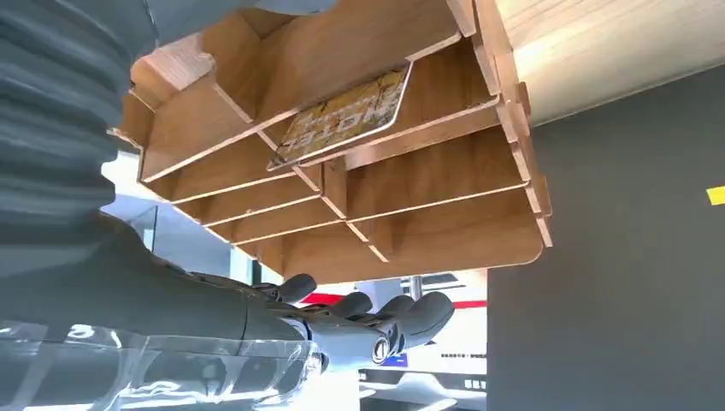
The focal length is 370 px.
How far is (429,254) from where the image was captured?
0.239m

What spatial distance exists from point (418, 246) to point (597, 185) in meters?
0.149

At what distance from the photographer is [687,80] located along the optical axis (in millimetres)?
274

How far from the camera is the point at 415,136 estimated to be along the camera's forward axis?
0.178 metres

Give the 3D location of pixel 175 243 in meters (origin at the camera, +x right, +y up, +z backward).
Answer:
(-1.755, -0.328, -3.439)

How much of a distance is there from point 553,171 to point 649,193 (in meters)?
0.070

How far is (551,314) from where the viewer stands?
9.82 inches

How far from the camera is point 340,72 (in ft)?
0.482

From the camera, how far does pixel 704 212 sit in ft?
0.736

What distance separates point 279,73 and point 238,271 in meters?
3.986

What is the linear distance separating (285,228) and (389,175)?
7.7cm

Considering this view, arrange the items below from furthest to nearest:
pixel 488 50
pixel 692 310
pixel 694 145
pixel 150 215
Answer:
pixel 150 215
pixel 694 145
pixel 692 310
pixel 488 50

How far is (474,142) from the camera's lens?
0.192m

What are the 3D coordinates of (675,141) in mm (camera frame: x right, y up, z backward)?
(219, 47, -256)

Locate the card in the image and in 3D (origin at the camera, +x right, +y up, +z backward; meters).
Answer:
[342,116], at (-0.007, 0.033, -0.132)

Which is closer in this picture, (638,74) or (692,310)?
(692,310)

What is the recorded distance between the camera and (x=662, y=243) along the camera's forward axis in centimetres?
22.9
